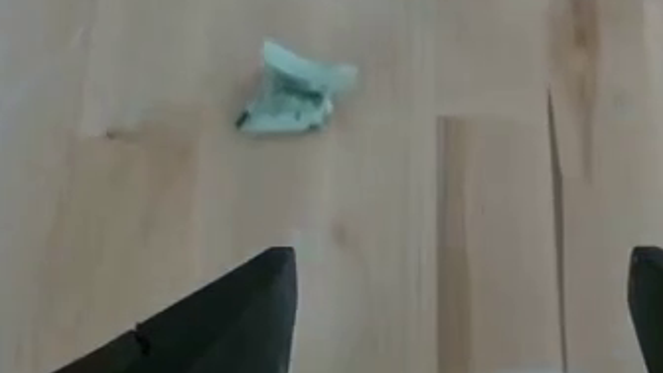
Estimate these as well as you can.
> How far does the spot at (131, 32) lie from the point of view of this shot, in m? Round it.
0.25
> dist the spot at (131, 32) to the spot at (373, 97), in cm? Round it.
9
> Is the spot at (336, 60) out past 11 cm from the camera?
yes
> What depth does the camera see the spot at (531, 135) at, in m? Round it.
0.24
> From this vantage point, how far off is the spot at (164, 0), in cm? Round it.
26
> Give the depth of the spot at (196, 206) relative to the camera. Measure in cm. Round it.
24
